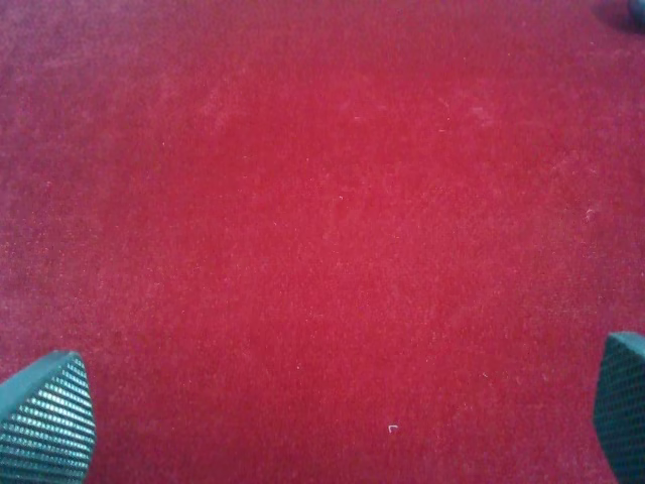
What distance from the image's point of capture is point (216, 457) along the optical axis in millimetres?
325

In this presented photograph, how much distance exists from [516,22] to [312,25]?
16.9 centimetres

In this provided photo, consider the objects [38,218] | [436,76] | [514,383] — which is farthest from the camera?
[436,76]

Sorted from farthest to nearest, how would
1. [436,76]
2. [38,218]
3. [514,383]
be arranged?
[436,76] → [38,218] → [514,383]

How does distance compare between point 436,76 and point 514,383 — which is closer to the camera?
point 514,383

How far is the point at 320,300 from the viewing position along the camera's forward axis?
374 millimetres

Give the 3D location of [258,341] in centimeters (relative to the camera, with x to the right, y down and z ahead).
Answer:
(-3.9, 5.7, 36.0)

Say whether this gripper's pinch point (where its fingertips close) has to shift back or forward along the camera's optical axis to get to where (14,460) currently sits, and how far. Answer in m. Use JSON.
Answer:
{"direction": "back", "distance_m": 0.027}

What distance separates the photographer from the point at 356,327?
0.36m

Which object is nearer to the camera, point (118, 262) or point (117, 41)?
point (118, 262)

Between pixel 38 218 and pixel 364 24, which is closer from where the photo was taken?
pixel 38 218

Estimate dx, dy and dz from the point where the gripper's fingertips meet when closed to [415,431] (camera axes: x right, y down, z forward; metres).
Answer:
(0.045, 0.073, 0.213)

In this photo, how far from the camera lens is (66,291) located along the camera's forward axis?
379mm

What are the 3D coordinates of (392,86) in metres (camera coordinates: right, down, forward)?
(0.051, -0.121, 0.475)

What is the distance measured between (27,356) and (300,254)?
169mm

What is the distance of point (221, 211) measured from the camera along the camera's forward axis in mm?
411

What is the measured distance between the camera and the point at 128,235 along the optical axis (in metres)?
0.40

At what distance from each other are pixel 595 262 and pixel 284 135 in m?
0.23

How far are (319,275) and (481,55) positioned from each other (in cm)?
23.9

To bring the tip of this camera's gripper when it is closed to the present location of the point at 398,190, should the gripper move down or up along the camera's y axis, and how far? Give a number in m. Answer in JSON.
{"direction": "up", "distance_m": 0.064}

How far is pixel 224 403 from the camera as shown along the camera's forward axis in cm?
34.0

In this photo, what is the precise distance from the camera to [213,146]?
441 mm

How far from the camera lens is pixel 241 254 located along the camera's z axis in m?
0.39

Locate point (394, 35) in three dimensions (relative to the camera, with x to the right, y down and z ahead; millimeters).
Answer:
(56, -170, 505)

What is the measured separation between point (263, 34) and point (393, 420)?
32.9cm

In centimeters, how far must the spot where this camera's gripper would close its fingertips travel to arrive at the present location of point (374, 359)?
23.9

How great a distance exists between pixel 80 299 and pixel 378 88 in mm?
263
